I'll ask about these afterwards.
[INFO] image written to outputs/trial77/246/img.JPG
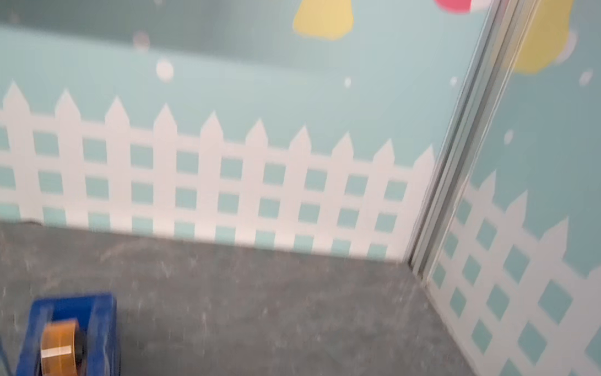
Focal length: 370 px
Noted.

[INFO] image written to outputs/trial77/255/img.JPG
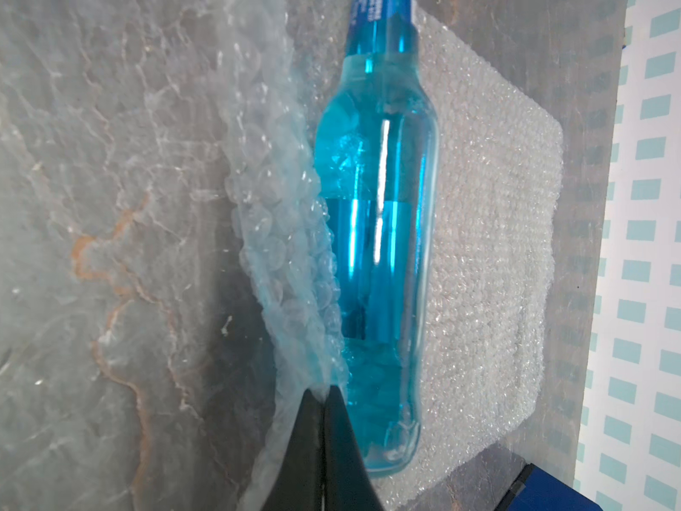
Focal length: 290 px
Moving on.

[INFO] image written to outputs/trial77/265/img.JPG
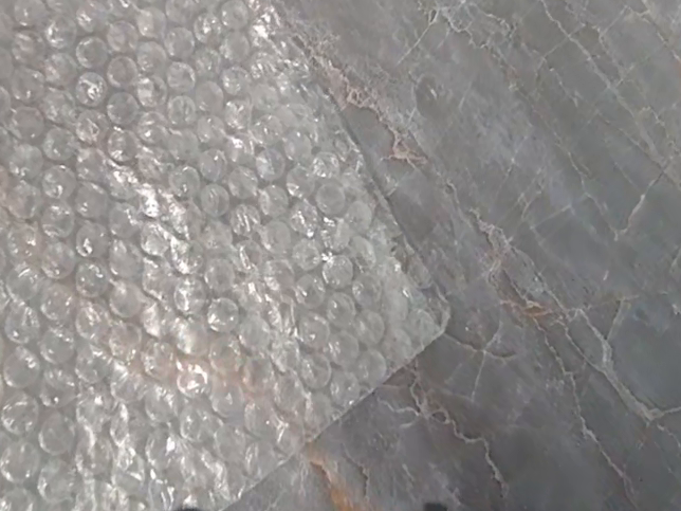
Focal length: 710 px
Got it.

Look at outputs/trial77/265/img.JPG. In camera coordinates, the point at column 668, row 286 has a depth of 27.6 centimetres.
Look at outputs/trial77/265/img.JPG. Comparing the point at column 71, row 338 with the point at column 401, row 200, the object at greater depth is the point at column 401, row 200.
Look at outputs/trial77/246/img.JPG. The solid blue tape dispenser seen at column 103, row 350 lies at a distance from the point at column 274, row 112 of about 34.2 centimetres.
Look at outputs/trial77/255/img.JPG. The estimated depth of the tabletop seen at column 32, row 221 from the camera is 8.1 centimetres.
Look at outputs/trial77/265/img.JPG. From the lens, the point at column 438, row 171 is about 25.0 centimetres away.
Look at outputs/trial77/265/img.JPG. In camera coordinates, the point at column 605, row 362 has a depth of 26.1 centimetres.
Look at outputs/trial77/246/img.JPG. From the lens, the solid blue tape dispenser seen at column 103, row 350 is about 24.0 centimetres away.
